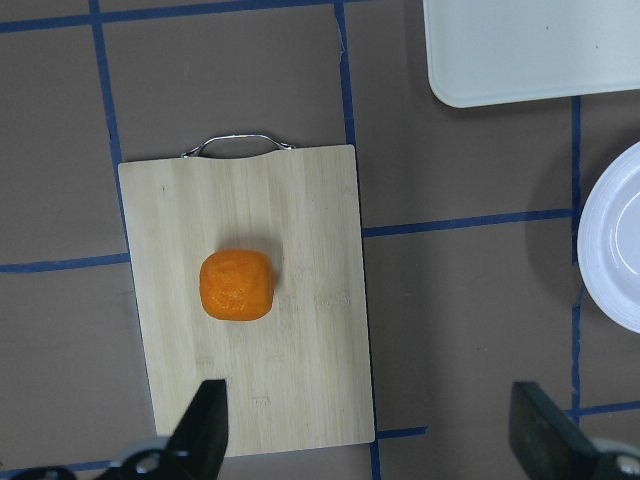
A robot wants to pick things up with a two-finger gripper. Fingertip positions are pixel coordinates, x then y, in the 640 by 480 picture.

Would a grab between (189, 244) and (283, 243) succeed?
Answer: No

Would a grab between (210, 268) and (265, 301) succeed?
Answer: No

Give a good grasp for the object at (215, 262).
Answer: [[191, 284], [283, 282]]

